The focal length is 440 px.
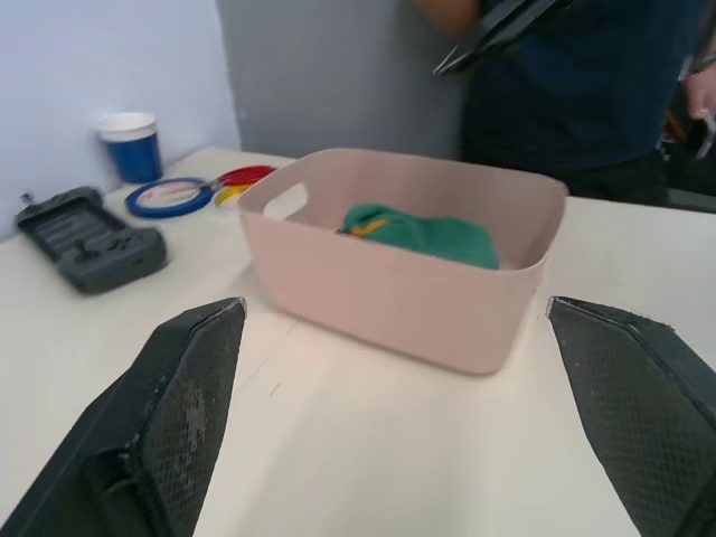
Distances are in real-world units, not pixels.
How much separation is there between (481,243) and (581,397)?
0.925 feet

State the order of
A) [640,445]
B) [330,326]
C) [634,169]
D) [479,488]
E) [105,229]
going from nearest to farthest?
[640,445] < [479,488] < [330,326] < [105,229] < [634,169]

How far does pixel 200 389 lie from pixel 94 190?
582 mm

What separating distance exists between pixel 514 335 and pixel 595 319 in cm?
20.7

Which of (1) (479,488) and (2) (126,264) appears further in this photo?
(2) (126,264)

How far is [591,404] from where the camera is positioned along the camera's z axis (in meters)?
0.08

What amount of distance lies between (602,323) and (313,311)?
27.7cm

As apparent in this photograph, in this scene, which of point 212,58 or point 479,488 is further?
point 212,58

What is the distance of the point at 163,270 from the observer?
450 millimetres

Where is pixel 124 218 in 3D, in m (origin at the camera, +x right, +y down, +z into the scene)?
(-0.302, -0.064, 0.567)

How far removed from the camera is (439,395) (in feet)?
0.96

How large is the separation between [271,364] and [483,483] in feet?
0.54

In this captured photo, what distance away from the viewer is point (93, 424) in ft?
0.19

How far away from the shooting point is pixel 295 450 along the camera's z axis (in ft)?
0.86

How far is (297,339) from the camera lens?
34.4 cm

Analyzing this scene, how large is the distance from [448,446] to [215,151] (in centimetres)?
69.9

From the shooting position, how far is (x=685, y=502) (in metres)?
0.06

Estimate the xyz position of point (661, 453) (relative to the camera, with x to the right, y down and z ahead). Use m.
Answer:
(0.046, 0.028, 0.066)

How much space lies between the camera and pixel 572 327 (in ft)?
0.30

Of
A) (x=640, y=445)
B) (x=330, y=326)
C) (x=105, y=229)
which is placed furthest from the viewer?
(x=105, y=229)

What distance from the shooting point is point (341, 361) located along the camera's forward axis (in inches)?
12.70

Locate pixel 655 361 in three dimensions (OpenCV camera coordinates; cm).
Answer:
(4.6, 1.5, 6.8)

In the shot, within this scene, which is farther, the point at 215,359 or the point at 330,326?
the point at 330,326
